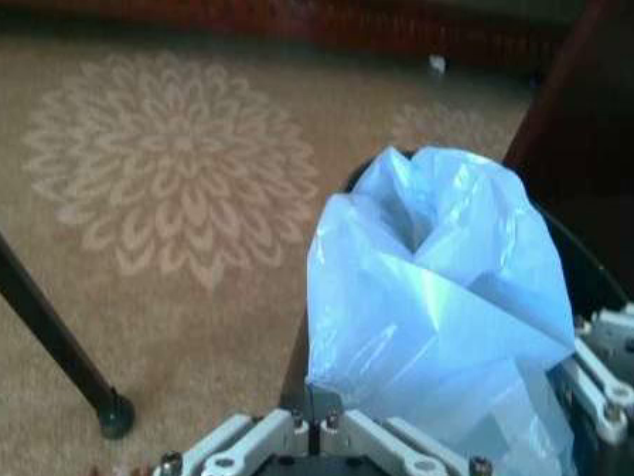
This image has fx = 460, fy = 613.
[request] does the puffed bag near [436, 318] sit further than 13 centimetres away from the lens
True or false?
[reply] true
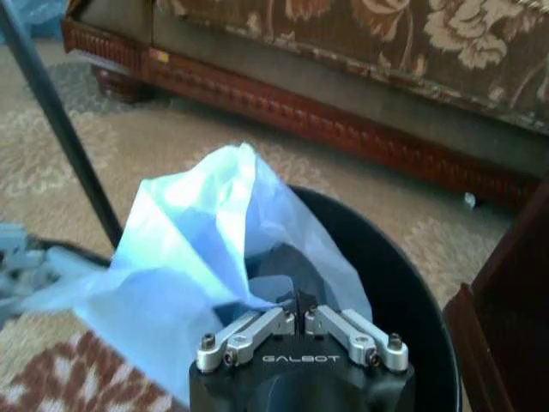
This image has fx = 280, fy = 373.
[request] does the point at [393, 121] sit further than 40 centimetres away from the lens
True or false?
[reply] true
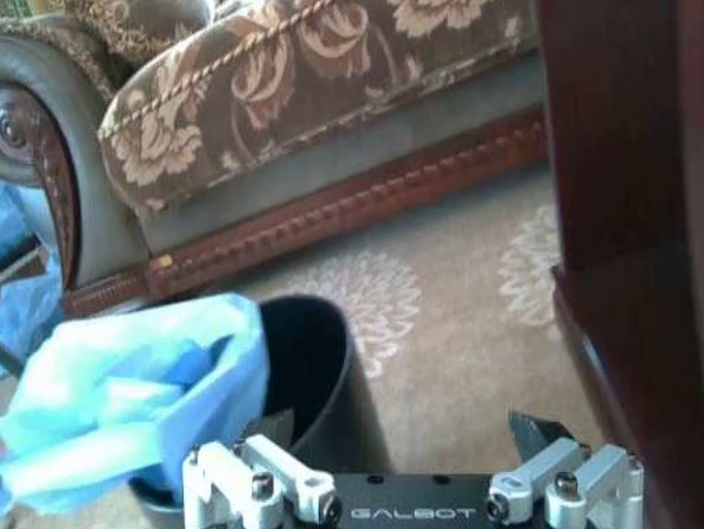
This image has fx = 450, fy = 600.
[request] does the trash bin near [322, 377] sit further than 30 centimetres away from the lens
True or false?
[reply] true
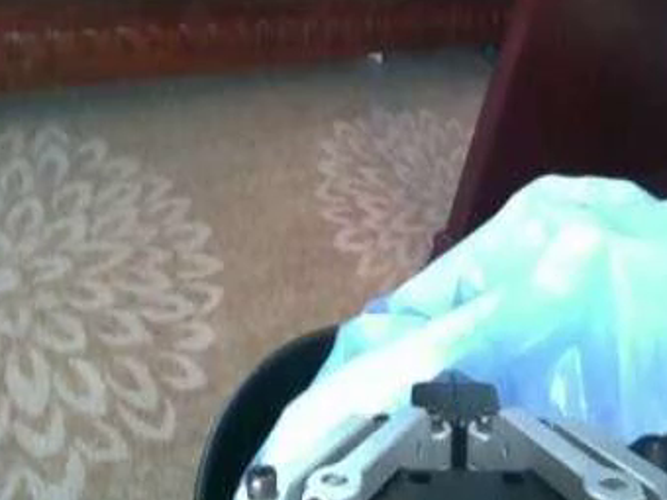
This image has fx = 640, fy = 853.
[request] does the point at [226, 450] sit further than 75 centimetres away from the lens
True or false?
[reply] false
